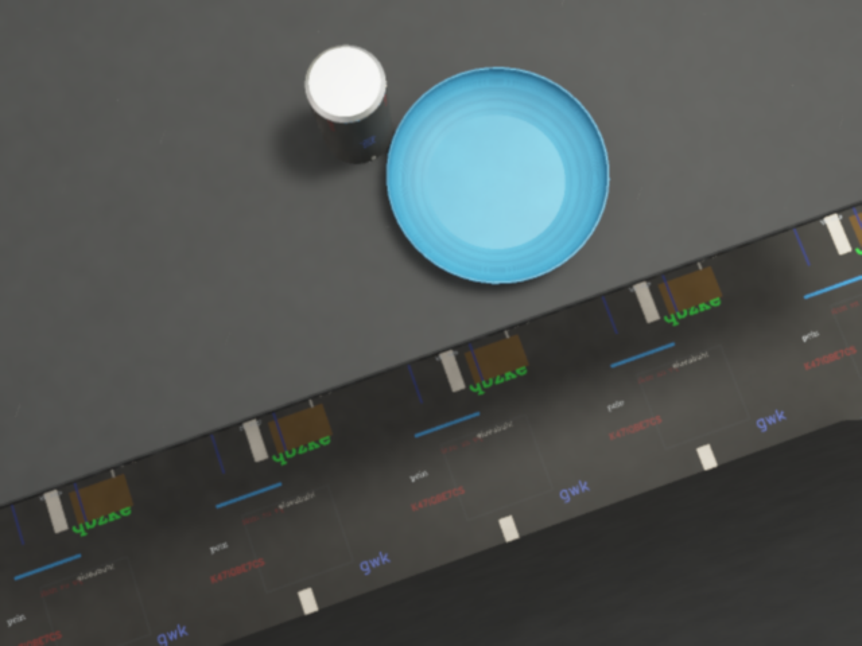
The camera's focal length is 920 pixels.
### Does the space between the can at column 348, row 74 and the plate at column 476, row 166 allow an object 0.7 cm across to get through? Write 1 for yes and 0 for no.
0

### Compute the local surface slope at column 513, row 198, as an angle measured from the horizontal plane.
Around 0°.

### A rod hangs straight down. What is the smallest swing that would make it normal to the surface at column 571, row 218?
Around 23°.

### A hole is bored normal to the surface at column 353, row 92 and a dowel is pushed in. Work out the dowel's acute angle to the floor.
Around 90°.

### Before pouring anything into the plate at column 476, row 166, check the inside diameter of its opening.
Around 19.9 cm.

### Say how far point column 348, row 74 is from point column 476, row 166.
Around 16.7 cm.

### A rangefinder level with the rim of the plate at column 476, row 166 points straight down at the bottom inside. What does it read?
Around 2.5 cm.

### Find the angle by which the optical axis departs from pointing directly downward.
Around 7°.

